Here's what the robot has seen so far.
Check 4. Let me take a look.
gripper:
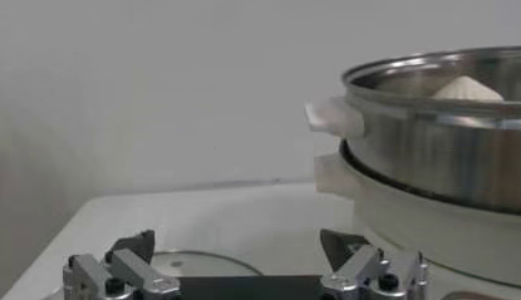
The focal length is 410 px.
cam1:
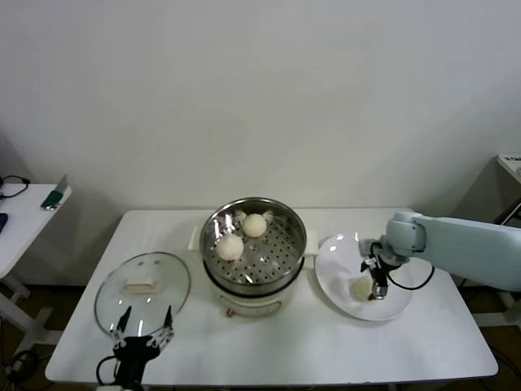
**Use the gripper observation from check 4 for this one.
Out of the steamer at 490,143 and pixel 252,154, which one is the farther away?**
pixel 252,154

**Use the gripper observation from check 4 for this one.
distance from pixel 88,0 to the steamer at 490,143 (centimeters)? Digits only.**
60.5

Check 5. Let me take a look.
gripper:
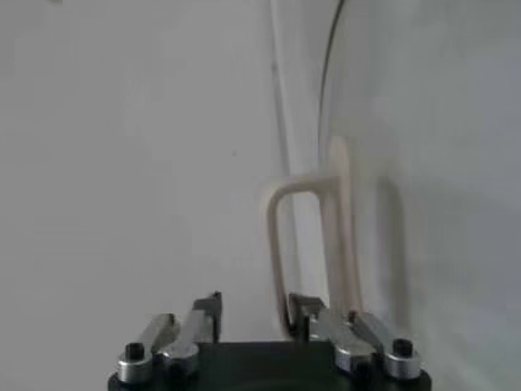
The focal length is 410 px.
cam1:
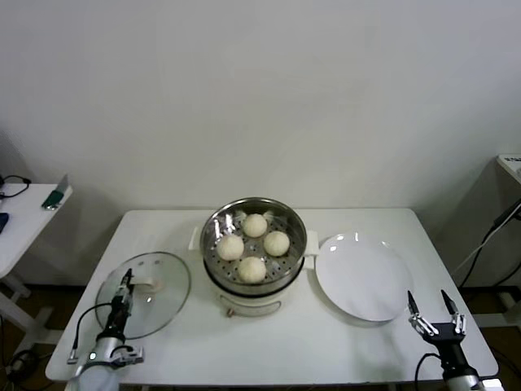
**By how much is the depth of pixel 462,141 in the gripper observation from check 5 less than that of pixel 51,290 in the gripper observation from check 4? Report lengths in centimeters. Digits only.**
31.3

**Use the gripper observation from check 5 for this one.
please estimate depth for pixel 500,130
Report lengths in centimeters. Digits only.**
13.6

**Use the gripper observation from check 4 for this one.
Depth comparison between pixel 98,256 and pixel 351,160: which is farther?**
pixel 98,256

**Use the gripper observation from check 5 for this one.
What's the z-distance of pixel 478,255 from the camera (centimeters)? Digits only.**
15.6

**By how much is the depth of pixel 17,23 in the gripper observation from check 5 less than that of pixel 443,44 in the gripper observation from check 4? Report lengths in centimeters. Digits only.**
16.2

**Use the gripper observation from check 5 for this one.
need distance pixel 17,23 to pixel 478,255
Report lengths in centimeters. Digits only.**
57.8

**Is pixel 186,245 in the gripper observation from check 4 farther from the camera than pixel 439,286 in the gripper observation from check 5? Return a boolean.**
true

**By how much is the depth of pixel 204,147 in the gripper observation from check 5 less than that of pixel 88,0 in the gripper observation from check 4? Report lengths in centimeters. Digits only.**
8.8

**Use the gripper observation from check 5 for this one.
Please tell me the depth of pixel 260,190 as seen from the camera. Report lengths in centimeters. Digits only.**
56.3

